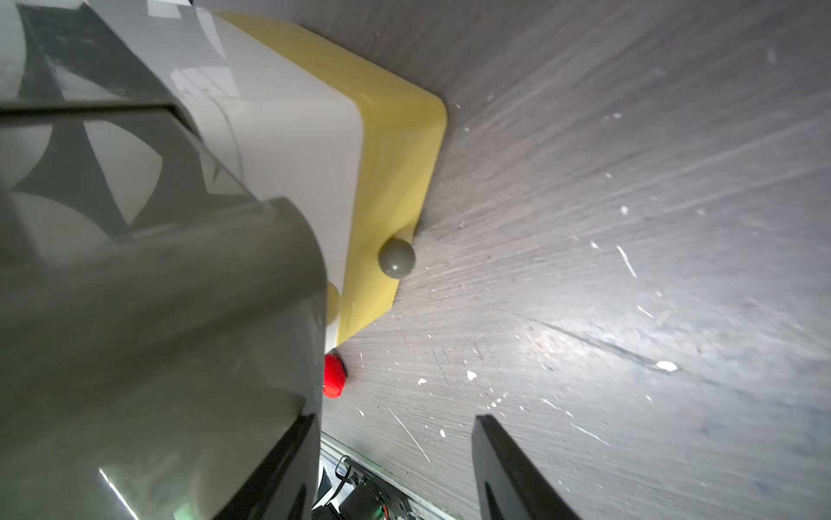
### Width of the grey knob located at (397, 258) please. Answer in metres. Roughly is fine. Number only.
0.03

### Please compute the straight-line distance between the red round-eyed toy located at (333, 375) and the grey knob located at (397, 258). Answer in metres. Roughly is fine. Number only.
0.29

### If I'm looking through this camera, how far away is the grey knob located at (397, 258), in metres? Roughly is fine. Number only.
0.21

